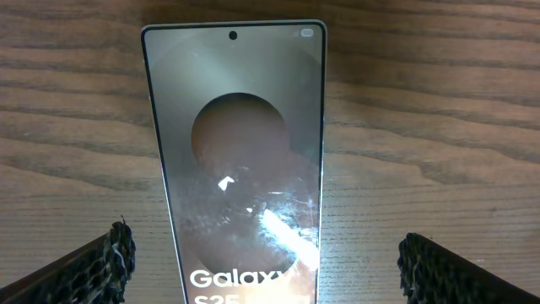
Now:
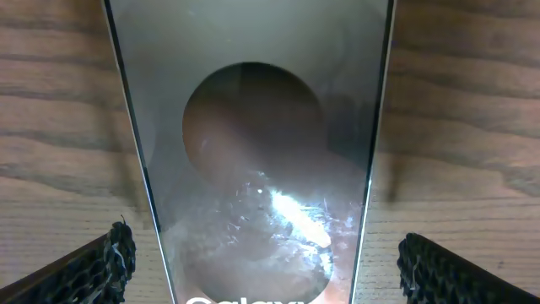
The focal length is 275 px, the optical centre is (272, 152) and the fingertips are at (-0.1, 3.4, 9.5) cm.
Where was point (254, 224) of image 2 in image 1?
[242, 207]
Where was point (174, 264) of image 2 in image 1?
[181, 241]
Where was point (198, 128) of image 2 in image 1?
[202, 138]
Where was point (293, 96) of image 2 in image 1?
[266, 114]
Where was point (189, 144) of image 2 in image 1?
[196, 150]
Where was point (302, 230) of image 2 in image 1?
[276, 210]
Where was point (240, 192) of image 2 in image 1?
[231, 183]
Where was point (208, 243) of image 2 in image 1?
[208, 223]
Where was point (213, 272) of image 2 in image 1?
[211, 247]
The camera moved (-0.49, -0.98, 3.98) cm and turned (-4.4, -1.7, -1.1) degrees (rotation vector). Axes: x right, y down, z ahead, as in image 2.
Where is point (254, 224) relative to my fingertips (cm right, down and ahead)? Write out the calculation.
Match in image 1: (242, 207)
Lens distortion: small
With the camera's turn undone = (242, 207) rotated by (4.4, 1.7, 1.1) degrees = (250, 185)
Disparity in y = 185 - 224 = -39 px
Pixels from centre = 185 - 152 = 33 px
Depth = (focal length * move down - pixels from centre * move ahead) / disparity = (275 * (-0.98) - 33 * 3.98) / (-39) = (-269.5 - 131.34) / (-39) = -400.84 / (-39) = 10.3 cm
Right of the camera = (x - centre x) * depth / focal length = (254 - 272) * 10.3 / 275 = -0.7 cm
Down from the camera = (y - centre y) * depth / focal length = (224 - 152) * 10.3 / 275 = 2.7 cm
From the fingertips = (right, down, depth) - fingertips = (-0.7, 2.7, 10.3) - (-0.1, 3.4, 9.5) = (-0.6, -0.7, 0.8) cm
Between the fingers? maybe
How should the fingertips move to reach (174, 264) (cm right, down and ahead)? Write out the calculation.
Match in image 1: (181, 241)
Lens distortion: small
With the camera's turn undone = (181, 241) rotated by (4.4, 1.7, 1.1) degrees = (190, 216)
Disparity in y = 216 - 264 = -48 px
Pixels from centre = 216 - 152 = 64 px
Depth = (focal length * move down - pixels from centre * move ahead) / disparity = (275 * (-0.98) - 64 * 3.98) / (-48) = (-269.5 - 254.72) / (-48) = -524.22 / (-48) = 10.9 cm
Right of the camera = (x - centre x) * depth / focal length = (174 - 272) * 10.9 / 275 = -3.9 cm
Down from the camera = (y - centre y) * depth / focal length = (264 - 152) * 10.9 / 275 = 4.4 cm
From the fingertips = (right, down, depth) - fingertips = (-3.9, 4.4, 10.9) - (-0.1, 3.4, 9.5) = (-3.8, 1.0, 1.4) cm
Between the fingers? maybe
